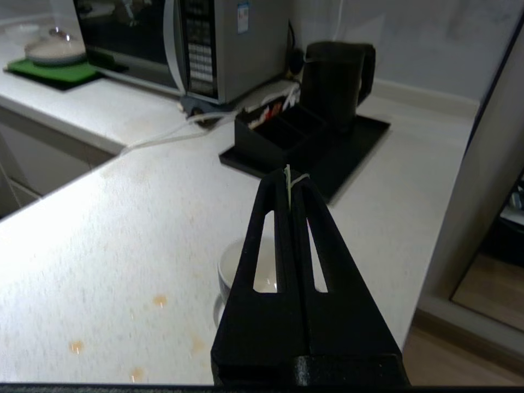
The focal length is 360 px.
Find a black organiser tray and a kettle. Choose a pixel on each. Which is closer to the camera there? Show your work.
Black organiser tray: pixel (329, 153), depth ≈ 74.3 cm
Kettle: pixel (339, 61), depth ≈ 67.4 cm
Depths: 67.4 < 74.3
Answer: kettle
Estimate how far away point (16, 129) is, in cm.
108.8
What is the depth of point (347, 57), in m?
0.690
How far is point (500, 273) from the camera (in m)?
1.642
